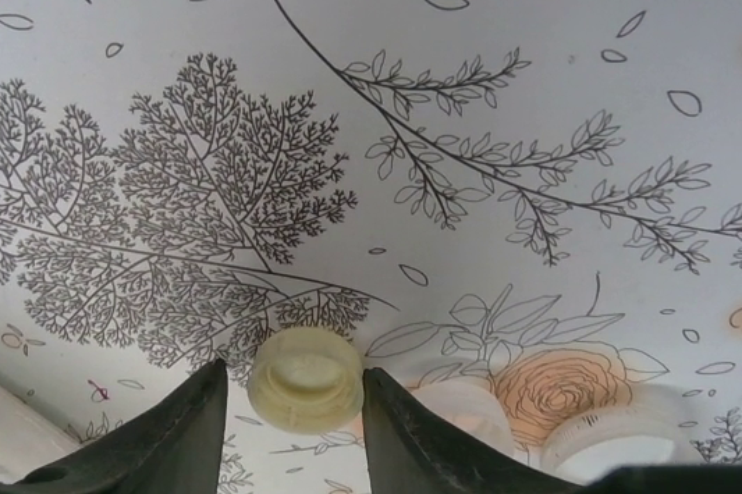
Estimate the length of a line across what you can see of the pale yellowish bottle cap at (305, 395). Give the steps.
Real size ~ 2.9 cm
Edge pixels: (305, 327), (305, 433)
Size in the image = 433 - 327 = 106 px
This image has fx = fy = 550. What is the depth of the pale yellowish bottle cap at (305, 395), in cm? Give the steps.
Depth = focal length * real size / size in the image = 550 * 2.9 / 106 = 15.0 cm
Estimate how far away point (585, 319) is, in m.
0.136
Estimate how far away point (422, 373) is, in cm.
15.1
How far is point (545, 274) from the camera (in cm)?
13.0
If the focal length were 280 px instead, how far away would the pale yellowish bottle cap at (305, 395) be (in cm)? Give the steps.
Depth = focal length * real size / size in the image = 280 * 2.9 / 106 = 7.7 cm
